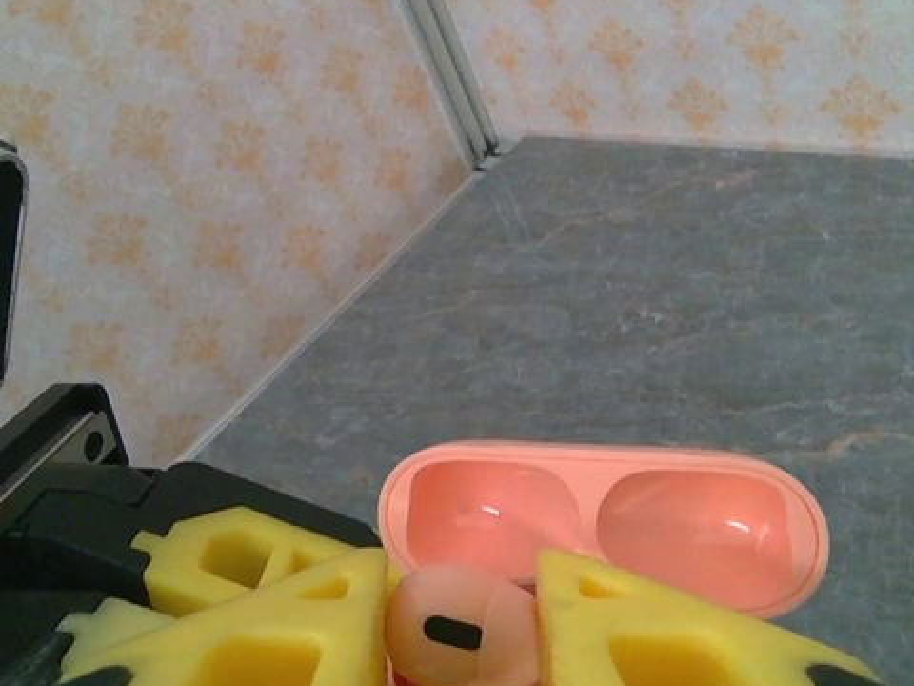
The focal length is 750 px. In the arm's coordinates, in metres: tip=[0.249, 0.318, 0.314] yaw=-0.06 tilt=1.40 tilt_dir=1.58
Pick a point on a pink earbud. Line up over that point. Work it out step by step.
Pink earbud: at (459, 622)
Going straight down, the gripper lands at: (467, 586)
Offset right in the image ≈ -0.001 m
Offset up in the image ≈ -0.006 m
Image right, in the arm's axes = (cos(yaw), sin(yaw)) = (cos(-0.06), sin(-0.06)) = (0.998, -0.060)
Image up, in the arm's axes = (-sin(yaw), cos(yaw)) = (0.060, 0.998)
Move = offset right · image right + offset up · image up = -0.001 · (0.998, -0.060) + (-0.006) · (0.060, 0.998) = (-0.001, -0.006) m
New position = tip + move = (0.249, 0.318) + (-0.001, -0.006) = (0.248, 0.312) m
Length of the move = √((-0.001)² + (-0.006)²) = 0.006 m
Already lined up (within 0.02 m)? 0.006 < 0.02, so yes
